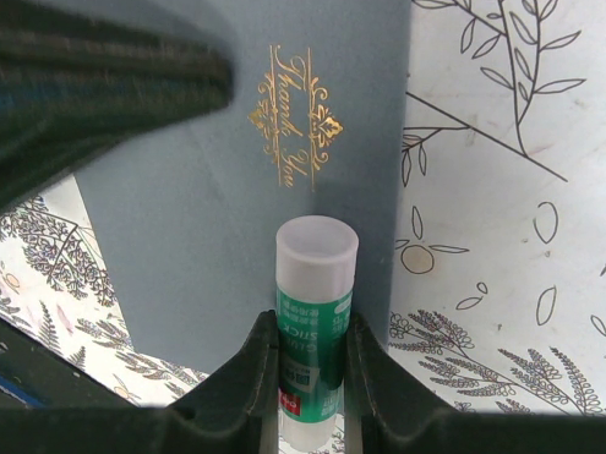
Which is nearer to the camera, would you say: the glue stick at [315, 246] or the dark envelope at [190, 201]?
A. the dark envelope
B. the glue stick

B.

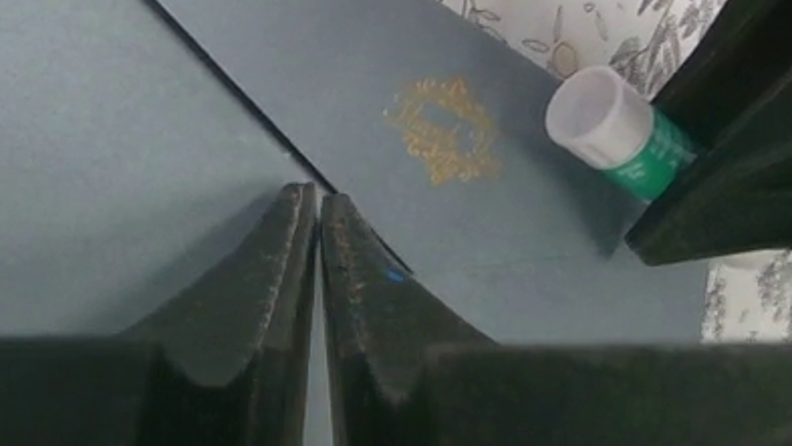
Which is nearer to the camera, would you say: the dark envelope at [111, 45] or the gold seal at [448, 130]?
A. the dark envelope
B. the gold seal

A.

